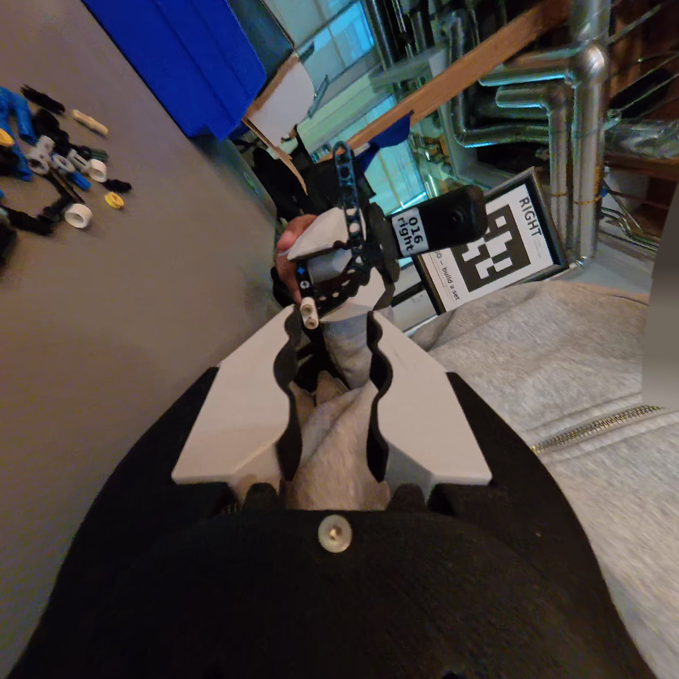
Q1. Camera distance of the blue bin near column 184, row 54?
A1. ~25.7 cm

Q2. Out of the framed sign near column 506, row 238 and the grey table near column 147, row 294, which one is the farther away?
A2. The framed sign

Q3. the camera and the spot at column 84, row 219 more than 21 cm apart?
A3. No

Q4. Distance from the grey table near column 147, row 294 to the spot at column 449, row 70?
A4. ~307.0 cm

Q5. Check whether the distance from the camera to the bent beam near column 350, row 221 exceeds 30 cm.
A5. No

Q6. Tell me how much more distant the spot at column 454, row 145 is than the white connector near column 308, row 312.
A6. ~359.0 cm

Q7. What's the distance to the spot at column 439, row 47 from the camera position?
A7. ~326.3 cm

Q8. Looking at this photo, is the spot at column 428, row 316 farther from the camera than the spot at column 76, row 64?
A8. Yes

